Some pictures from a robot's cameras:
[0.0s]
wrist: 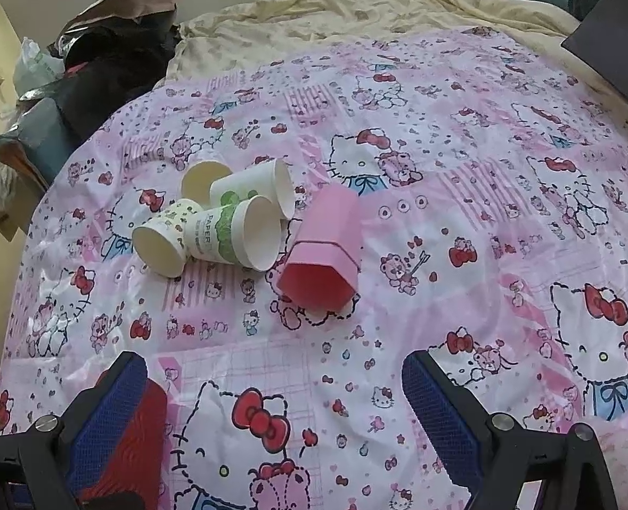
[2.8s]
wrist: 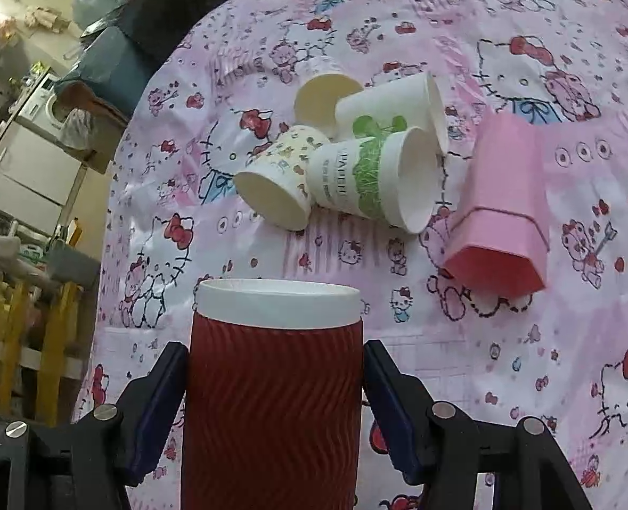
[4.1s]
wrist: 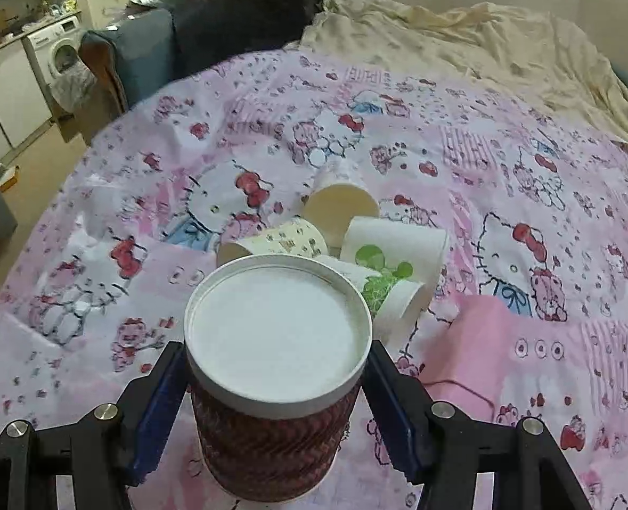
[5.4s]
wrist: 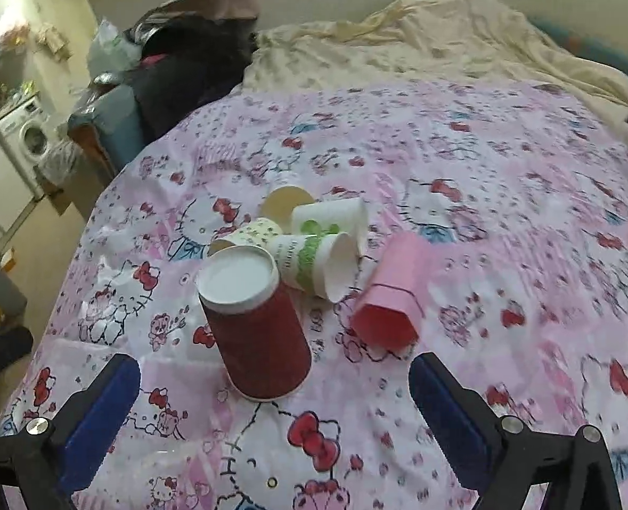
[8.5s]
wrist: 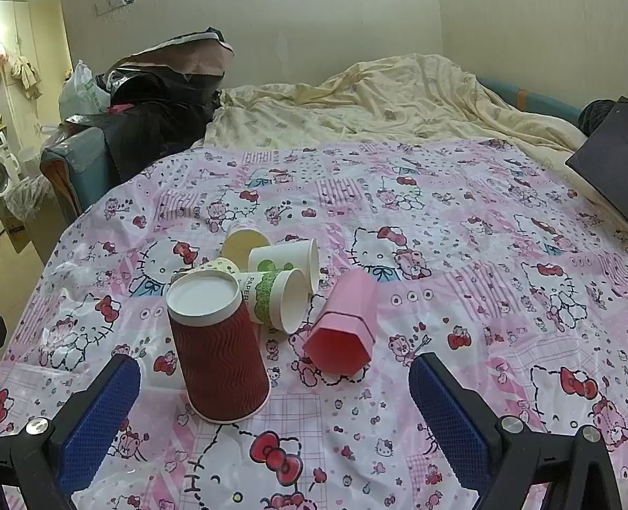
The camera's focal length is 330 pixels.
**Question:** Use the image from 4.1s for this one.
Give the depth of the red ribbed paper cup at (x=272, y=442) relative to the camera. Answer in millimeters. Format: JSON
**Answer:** {"estimate_mm": 89}

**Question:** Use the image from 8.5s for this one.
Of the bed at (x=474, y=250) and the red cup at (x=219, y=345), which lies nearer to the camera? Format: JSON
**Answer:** {"estimate": "red cup"}

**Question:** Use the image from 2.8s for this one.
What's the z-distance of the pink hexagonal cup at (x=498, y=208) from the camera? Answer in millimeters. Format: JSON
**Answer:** {"estimate_mm": 161}

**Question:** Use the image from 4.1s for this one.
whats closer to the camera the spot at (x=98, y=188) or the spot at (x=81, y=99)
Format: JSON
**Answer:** {"estimate": "spot at (x=98, y=188)"}

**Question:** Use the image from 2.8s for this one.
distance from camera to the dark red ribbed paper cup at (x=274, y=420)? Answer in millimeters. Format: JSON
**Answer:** {"estimate_mm": 89}

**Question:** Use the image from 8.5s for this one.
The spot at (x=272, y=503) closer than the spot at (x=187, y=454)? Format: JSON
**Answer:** {"estimate": true}

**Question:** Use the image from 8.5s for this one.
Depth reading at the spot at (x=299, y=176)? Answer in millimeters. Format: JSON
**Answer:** {"estimate_mm": 724}

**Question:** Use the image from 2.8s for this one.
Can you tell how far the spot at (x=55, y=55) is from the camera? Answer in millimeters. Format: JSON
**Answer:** {"estimate_mm": 1752}

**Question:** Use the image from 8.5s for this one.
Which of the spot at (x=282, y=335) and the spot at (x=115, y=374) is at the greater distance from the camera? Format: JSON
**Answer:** {"estimate": "spot at (x=282, y=335)"}

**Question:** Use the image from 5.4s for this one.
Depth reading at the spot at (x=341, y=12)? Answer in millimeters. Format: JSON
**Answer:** {"estimate_mm": 1272}

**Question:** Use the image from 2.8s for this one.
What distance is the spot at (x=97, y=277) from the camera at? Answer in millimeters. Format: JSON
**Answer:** {"estimate_mm": 1361}

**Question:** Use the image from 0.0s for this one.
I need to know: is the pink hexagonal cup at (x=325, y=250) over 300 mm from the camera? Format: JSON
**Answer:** {"estimate": false}

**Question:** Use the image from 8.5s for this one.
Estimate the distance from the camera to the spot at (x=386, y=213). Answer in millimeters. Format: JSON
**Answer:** {"estimate_mm": 567}

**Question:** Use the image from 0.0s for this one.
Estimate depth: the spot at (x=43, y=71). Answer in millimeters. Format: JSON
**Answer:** {"estimate_mm": 725}

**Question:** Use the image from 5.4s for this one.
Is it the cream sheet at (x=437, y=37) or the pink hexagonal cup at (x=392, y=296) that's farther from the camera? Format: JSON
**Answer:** {"estimate": "cream sheet"}

